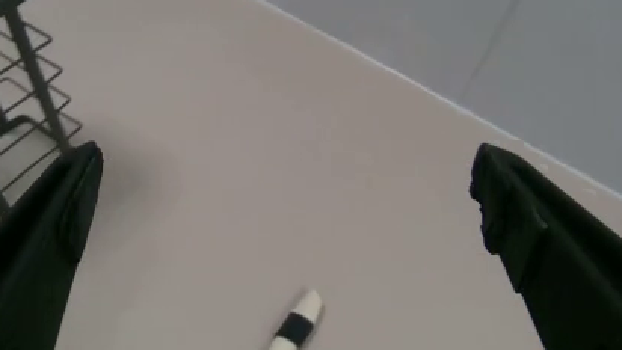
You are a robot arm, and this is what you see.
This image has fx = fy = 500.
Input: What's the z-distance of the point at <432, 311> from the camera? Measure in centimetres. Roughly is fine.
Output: Looking through the camera, the point at <432, 311> is about 44 centimetres away.
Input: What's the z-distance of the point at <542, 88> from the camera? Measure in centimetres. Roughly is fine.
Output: Looking through the camera, the point at <542, 88> is about 60 centimetres away.
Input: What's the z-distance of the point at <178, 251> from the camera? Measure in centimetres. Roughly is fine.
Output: Looking through the camera, the point at <178, 251> is about 42 centimetres away.
